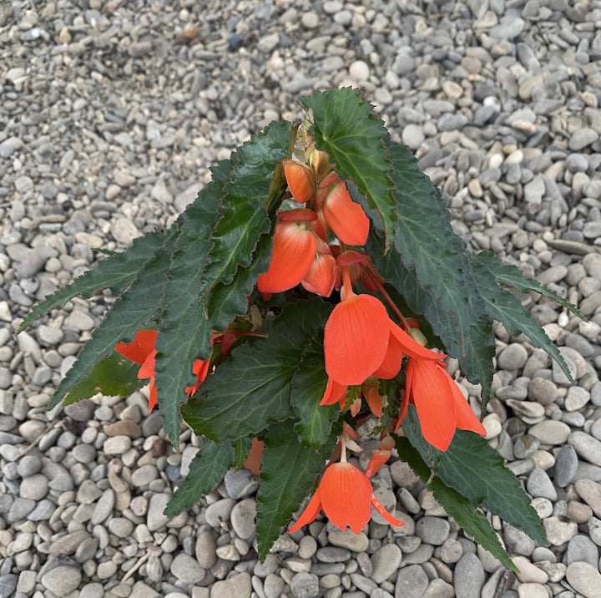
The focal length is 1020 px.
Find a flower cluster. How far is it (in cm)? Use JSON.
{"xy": [346, 337], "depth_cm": 48.1}
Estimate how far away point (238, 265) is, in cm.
47.4
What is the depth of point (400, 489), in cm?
69.4
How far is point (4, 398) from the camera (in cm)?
76.5
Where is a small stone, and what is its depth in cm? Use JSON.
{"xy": [386, 562], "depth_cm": 66.3}
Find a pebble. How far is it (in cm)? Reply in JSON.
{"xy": [62, 580], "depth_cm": 66.5}
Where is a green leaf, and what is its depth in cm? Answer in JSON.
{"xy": [184, 303], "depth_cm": 49.2}
